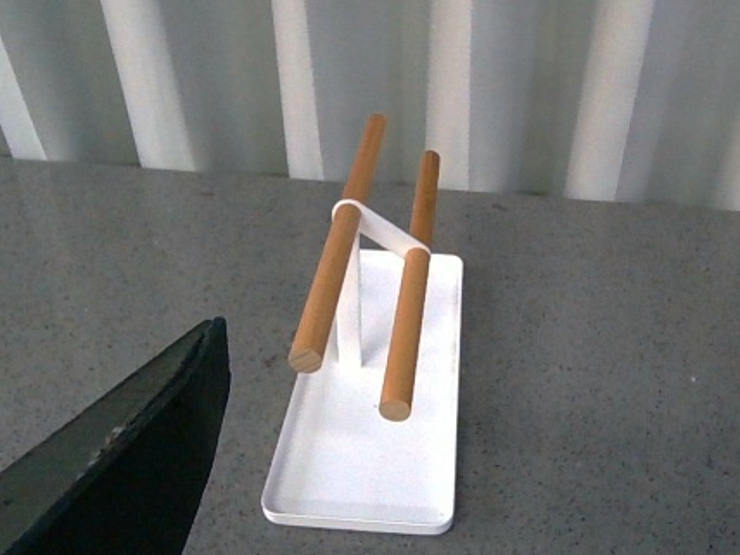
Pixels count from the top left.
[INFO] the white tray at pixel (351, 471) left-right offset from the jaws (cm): left: 6.1
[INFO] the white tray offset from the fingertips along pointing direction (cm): 19.1
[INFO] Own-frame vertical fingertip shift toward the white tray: down
